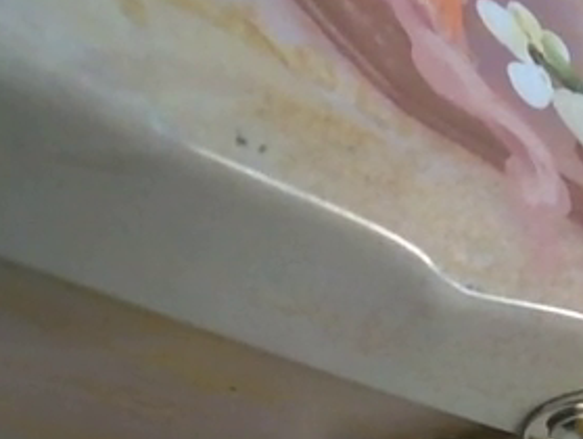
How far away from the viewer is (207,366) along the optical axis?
0.068 m

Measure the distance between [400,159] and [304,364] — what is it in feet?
0.060

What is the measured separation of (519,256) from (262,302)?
0.019 metres

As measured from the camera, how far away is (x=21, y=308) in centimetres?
6.3

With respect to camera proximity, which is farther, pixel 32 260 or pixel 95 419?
pixel 95 419

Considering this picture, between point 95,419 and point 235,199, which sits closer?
point 235,199

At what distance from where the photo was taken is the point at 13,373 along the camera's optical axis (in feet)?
0.238

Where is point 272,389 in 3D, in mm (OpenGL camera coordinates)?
(-2, -15, -71)

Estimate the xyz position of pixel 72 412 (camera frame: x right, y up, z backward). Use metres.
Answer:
(-0.020, -0.018, -0.079)

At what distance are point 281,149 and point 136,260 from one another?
0.49 inches

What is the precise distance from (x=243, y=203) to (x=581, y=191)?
3.2cm

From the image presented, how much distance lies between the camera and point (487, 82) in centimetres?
6.7

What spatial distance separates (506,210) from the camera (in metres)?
0.060

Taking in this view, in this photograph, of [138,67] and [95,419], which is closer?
[138,67]

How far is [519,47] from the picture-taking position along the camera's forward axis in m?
0.073

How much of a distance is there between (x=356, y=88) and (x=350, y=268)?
0.013 meters

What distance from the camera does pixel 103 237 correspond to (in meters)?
0.054

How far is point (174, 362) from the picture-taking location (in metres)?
0.068

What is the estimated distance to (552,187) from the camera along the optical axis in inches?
2.56

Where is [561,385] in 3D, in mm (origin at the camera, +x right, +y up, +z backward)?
(22, -14, -64)
